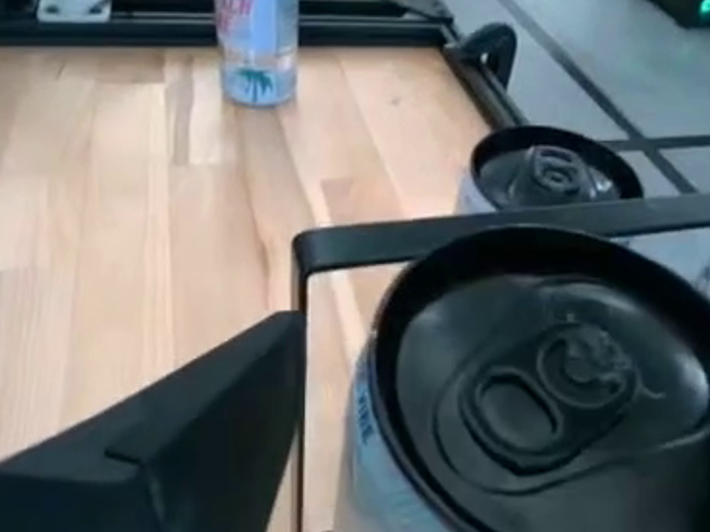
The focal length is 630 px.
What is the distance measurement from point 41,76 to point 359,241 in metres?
0.450

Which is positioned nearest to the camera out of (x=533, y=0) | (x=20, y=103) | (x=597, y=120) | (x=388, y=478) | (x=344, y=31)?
(x=388, y=478)

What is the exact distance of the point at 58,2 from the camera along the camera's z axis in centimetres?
52.2

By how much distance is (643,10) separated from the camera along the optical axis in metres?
2.976

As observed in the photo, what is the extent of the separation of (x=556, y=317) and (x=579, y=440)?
0.021 m

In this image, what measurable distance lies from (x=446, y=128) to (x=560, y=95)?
1.992 m

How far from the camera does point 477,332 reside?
95 millimetres

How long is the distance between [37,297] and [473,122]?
329 mm

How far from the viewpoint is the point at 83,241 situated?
1.223 ft

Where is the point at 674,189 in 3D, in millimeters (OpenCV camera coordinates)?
(1033, -246, 1903)

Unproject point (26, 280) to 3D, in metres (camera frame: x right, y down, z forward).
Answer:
(-0.168, 0.007, 0.350)

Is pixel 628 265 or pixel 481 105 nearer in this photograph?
pixel 628 265

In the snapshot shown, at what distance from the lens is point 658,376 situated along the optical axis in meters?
0.089

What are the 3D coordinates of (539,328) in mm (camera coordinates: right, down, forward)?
(29, 10, 95)

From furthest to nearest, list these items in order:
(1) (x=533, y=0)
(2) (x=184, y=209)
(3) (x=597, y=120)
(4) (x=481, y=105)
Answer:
(1) (x=533, y=0) → (3) (x=597, y=120) → (4) (x=481, y=105) → (2) (x=184, y=209)

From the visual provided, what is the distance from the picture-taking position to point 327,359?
0.326 meters

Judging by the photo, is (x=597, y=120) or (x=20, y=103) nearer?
(x=20, y=103)

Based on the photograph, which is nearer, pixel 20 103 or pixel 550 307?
pixel 550 307

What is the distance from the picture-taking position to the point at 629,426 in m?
0.084

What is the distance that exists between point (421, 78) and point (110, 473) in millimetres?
523

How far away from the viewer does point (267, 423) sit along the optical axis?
0.093 meters

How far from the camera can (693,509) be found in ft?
0.254

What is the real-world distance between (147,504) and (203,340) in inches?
10.63
